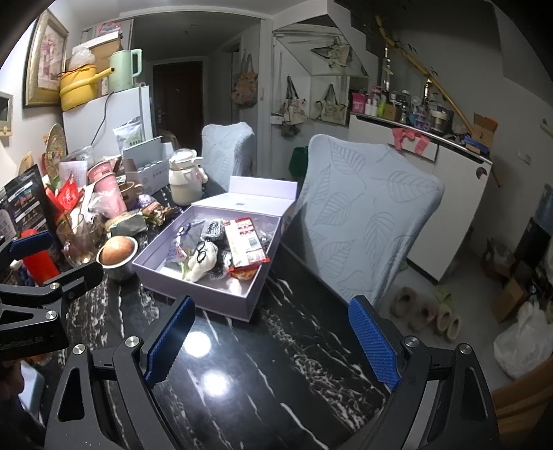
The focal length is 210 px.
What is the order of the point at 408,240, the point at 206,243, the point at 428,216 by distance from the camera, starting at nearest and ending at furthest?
1. the point at 206,243
2. the point at 428,216
3. the point at 408,240

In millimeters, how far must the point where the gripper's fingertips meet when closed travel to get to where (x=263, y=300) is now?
222

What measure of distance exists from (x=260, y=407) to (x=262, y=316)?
0.142 meters

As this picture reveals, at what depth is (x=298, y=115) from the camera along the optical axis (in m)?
1.954

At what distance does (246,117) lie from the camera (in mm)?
2164

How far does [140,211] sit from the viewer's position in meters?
0.463

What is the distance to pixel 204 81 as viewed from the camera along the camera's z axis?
9.648 feet

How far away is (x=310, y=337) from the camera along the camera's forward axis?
28.4cm

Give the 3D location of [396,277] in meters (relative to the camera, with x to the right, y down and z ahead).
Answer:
(0.904, 0.301, 1.342)

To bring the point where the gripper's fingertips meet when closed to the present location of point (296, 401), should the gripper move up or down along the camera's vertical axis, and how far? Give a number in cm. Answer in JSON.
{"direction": "down", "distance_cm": 16.8}

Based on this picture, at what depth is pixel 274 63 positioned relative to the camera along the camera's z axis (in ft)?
5.104

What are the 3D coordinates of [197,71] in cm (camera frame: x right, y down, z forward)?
(-132.4, -291.7, 276.7)

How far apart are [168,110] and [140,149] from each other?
3.294 m

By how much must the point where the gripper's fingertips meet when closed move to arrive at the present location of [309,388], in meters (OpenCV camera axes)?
(0.046, 0.158, 0.090)

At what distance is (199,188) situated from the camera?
59.3cm

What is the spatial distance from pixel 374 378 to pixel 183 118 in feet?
13.545

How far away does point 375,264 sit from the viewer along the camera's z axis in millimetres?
509

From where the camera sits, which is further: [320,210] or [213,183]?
[213,183]

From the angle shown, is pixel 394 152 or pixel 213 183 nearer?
pixel 394 152

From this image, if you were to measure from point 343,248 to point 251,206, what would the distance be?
0.922 feet

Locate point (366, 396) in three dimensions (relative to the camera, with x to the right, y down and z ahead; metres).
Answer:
(0.123, 0.210, 0.201)

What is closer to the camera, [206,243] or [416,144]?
[206,243]

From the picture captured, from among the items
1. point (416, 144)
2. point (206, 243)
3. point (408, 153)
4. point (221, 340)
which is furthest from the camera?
point (408, 153)

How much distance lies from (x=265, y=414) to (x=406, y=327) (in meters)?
1.199

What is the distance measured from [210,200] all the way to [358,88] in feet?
8.328

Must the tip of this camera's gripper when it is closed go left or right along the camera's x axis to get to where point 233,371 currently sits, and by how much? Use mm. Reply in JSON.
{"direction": "left", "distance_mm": 53}

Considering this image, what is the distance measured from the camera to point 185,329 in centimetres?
9.7
